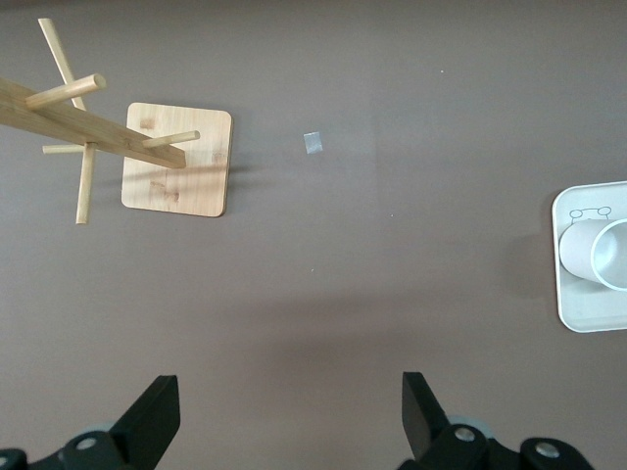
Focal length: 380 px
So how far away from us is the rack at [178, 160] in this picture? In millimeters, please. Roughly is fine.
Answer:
Around 552 millimetres.
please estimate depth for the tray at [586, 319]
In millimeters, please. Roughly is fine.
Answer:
It's roughly 570 millimetres from the lens.
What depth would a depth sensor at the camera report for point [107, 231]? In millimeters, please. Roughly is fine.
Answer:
It's roughly 598 millimetres from the lens.
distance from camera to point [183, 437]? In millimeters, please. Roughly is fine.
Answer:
That's 617 millimetres.
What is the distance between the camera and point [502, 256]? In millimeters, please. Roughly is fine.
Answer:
Somewhere near 571 millimetres.
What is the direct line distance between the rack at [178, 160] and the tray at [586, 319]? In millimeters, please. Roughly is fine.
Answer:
Around 654 millimetres, point to point.
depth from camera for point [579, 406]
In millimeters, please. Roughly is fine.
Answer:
Maybe 582 millimetres.
